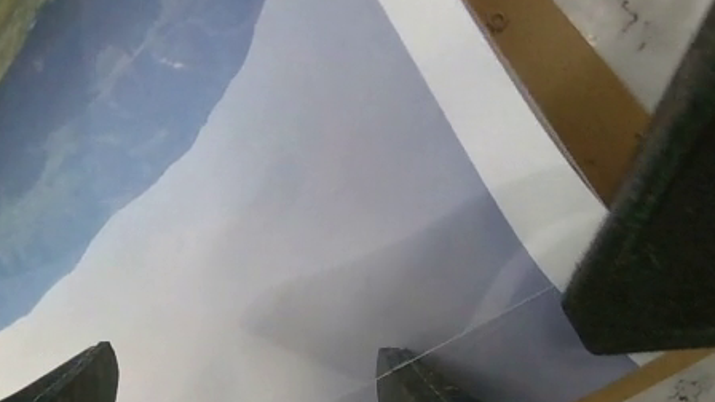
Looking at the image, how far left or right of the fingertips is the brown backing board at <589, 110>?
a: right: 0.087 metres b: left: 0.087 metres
a: right: 0.087 metres

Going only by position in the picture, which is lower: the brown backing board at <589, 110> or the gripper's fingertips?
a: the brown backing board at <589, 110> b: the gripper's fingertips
b: the gripper's fingertips

